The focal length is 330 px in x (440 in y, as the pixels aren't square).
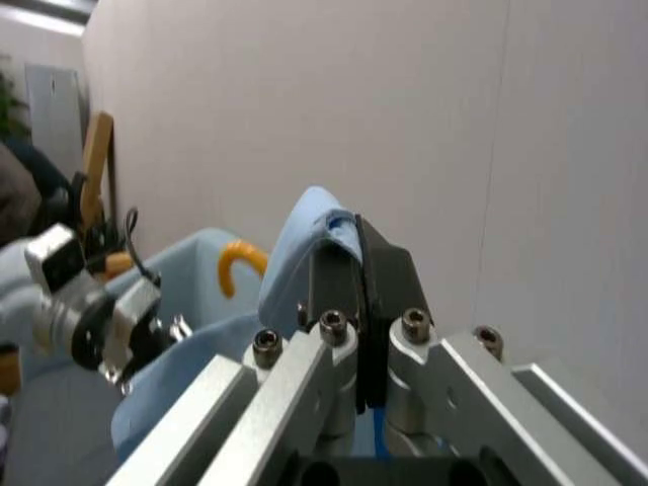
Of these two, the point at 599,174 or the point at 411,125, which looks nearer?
the point at 599,174

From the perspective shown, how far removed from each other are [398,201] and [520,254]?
0.849ft

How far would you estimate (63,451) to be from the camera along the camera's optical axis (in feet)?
2.762

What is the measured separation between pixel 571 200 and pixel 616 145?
7.6 cm

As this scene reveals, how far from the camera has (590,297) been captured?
498mm

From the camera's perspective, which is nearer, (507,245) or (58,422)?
(507,245)

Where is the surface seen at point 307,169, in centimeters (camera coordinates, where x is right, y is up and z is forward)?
(-4.2, 16.2, 94.6)

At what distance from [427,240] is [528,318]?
0.212 meters

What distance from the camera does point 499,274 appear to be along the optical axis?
597mm

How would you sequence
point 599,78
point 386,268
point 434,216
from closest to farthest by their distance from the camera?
1. point 386,268
2. point 599,78
3. point 434,216

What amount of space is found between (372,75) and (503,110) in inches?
11.94

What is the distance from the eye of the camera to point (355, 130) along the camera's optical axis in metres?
0.807

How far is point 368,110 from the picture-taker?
30.46 inches

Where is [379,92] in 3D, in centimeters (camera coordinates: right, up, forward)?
(13.1, 26.0, 74.8)

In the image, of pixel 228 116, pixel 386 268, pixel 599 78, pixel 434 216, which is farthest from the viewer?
pixel 228 116

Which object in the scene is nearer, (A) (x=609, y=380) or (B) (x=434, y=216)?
(A) (x=609, y=380)

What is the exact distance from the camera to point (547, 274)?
540 millimetres

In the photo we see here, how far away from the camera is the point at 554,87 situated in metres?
0.509

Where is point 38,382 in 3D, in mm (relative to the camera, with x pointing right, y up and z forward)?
(-959, -349, 1096)

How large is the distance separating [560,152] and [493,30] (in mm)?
193

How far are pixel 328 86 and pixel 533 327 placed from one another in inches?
24.50

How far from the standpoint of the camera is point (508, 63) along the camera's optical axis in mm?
551

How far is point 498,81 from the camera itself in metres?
0.565
